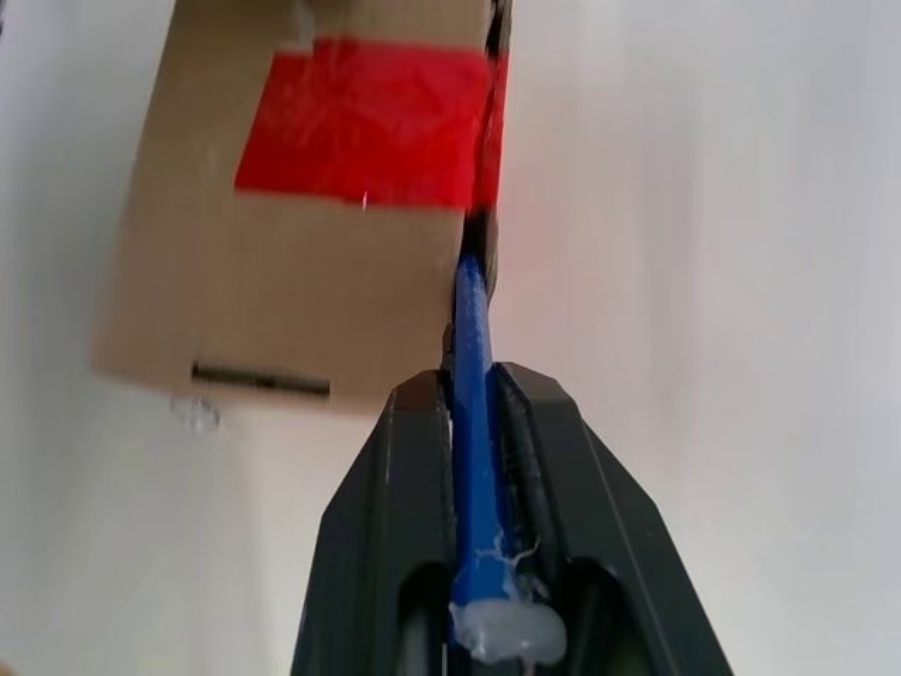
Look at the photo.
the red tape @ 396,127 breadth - 0.060 m
